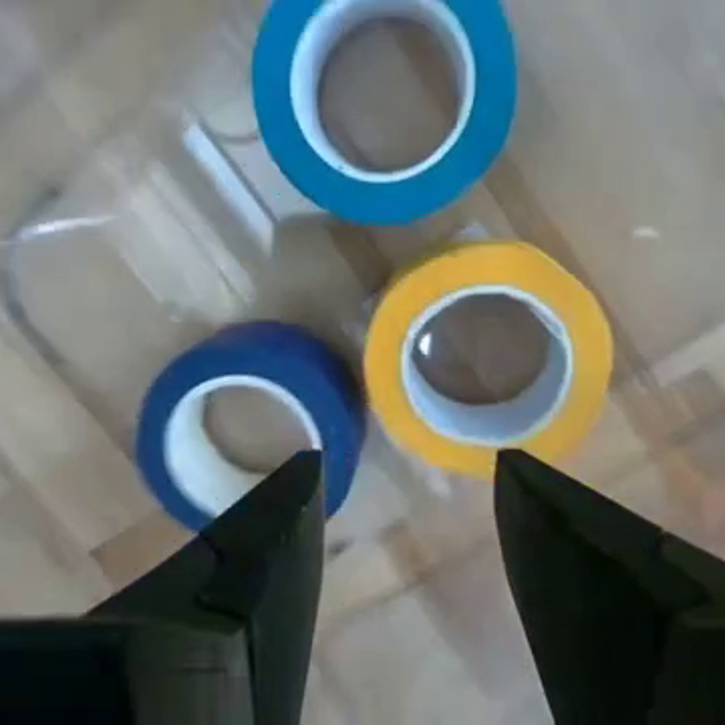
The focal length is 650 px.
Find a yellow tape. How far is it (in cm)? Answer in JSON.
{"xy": [450, 431], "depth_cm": 17.2}
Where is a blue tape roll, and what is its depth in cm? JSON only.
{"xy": [373, 198], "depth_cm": 15.7}
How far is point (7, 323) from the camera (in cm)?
20.9
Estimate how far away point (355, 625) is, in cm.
22.6
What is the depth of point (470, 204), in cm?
18.2
